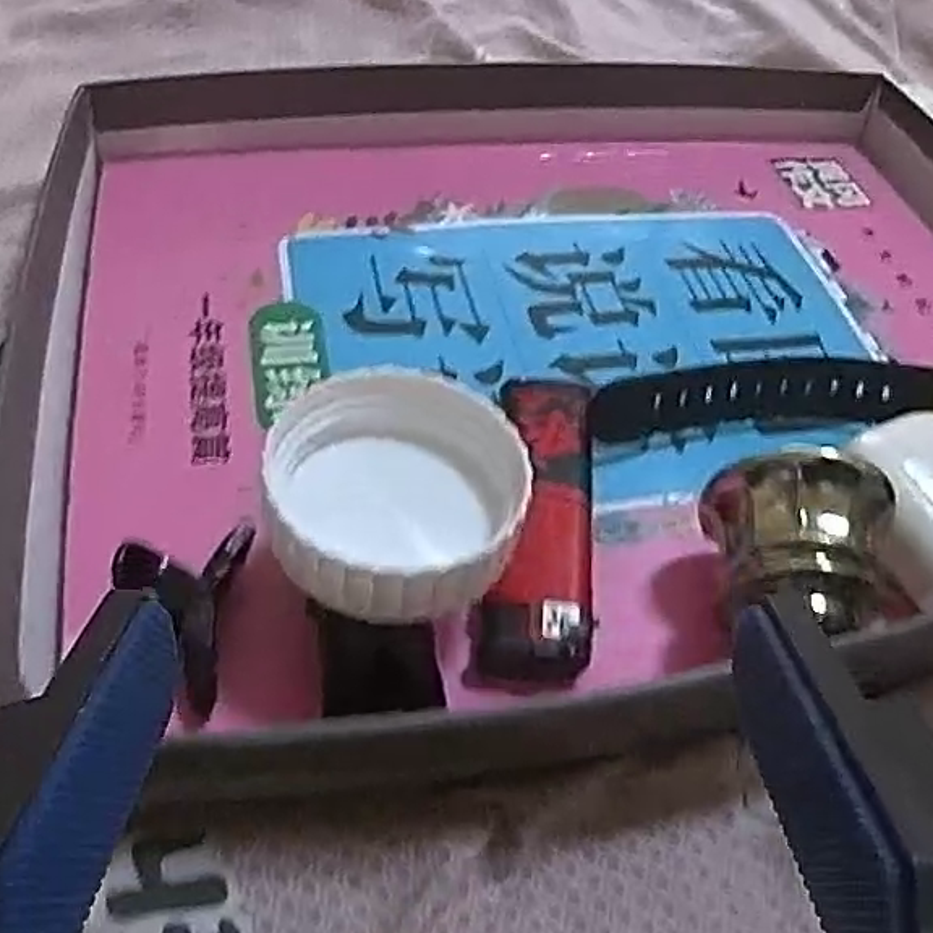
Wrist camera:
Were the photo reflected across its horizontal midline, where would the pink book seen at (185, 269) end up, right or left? Left
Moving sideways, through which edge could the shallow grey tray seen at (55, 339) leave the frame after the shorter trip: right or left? Left
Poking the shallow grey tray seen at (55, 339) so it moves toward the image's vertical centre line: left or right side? Left
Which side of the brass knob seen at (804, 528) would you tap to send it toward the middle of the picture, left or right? Right
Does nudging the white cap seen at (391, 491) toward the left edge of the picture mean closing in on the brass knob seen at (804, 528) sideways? No
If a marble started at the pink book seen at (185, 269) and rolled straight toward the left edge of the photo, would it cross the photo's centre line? No
